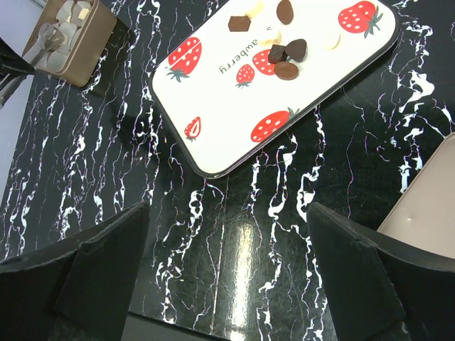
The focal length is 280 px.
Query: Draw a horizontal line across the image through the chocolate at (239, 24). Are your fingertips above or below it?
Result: Below.
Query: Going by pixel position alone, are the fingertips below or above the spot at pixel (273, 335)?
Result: Above.
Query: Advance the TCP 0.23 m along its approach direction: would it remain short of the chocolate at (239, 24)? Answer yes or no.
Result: Yes.
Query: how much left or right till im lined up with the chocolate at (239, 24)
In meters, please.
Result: Right: 0.02 m.
